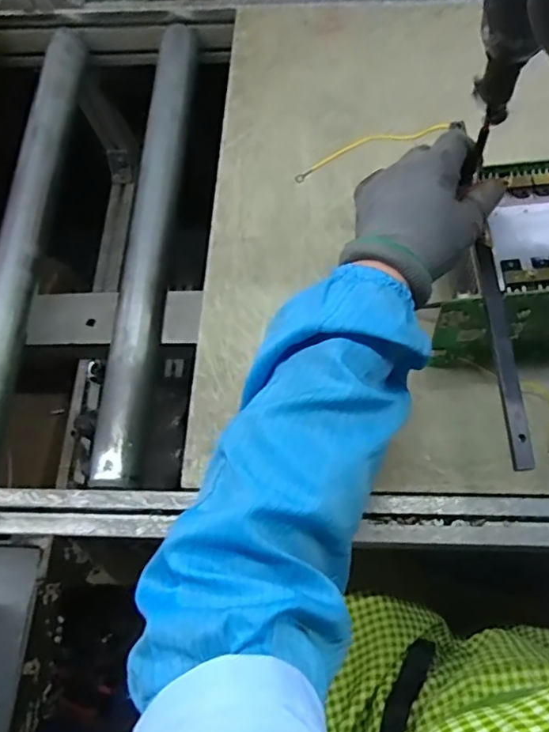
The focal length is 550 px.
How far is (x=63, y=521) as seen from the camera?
1.652ft

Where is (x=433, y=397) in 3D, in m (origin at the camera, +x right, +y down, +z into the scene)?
(0.148, 0.029, 0.494)

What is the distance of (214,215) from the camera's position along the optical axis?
0.604 meters

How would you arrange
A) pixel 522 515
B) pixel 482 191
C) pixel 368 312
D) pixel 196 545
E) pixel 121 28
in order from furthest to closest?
pixel 121 28 → pixel 522 515 → pixel 482 191 → pixel 368 312 → pixel 196 545

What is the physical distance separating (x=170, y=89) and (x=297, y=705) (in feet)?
2.262

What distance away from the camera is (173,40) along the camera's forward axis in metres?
0.725

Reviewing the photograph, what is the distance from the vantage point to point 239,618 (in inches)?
9.81

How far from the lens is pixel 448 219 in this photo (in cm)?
35.2

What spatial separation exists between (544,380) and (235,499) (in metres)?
0.337

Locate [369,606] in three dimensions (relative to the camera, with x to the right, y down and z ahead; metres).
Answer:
(0.102, 0.254, 0.570)

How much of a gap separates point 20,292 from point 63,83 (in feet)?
0.974

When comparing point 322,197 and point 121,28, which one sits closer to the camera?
point 322,197

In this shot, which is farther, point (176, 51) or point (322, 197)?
point (176, 51)

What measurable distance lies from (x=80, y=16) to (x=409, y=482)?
730 mm

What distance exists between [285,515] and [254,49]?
60.1 cm

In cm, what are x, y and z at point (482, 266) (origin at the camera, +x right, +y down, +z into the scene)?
(15.6, -7.3, 39.8)

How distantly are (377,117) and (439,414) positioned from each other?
1.129 feet

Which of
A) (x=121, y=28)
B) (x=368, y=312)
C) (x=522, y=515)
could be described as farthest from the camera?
(x=121, y=28)

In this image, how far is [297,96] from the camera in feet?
2.094

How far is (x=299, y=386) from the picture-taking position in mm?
320

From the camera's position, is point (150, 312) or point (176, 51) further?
point (176, 51)

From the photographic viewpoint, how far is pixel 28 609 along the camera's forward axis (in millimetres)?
474

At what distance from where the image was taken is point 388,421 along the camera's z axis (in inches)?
12.83
